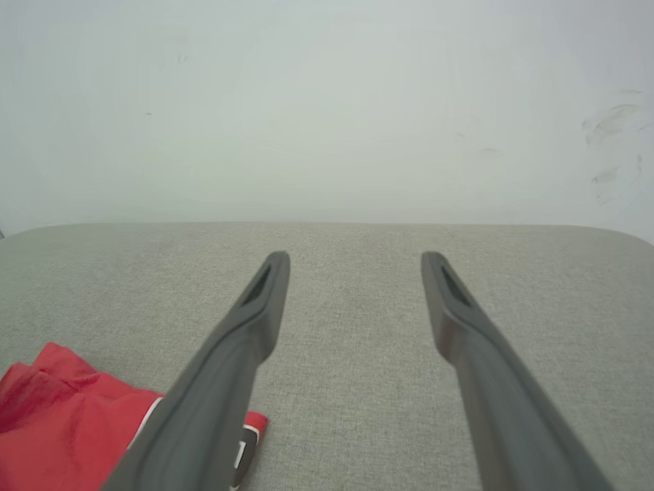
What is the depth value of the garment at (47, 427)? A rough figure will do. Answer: 23 centimeters
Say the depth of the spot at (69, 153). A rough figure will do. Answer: 77 centimeters
